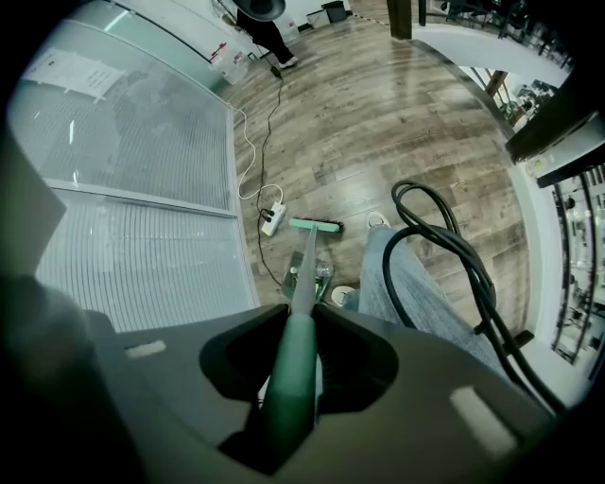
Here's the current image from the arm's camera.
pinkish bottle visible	0
